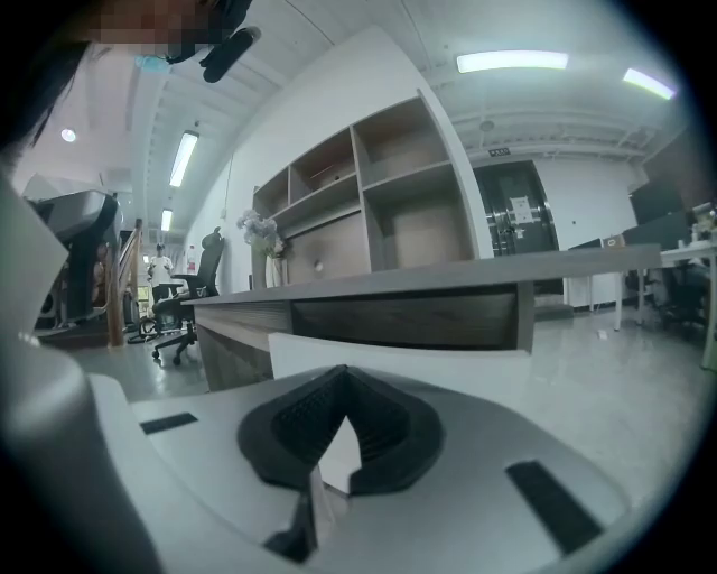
Between the point at x=404, y=148 and the point at x=221, y=196, the object deeper in the scene is the point at x=221, y=196.
From the lens, the point at x=227, y=212 is about 1373 millimeters away.
The point at x=340, y=146 lies at roughly 539 millimeters from the camera.
Weighing the point at x=279, y=267 against the point at x=444, y=187 for camera distance, the nearer is the point at x=444, y=187.
